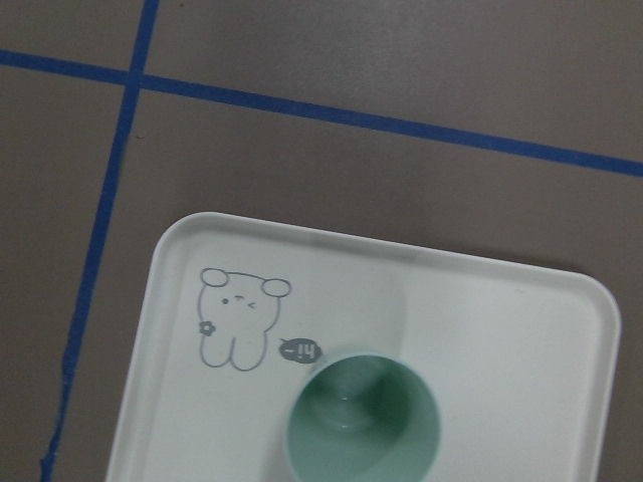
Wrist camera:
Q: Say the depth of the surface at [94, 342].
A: about 12 inches
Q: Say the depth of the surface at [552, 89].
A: about 13 inches
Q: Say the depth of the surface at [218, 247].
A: about 12 inches
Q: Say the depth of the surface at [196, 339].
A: about 12 inches
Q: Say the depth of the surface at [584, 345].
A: about 12 inches
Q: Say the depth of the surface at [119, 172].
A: about 12 inches
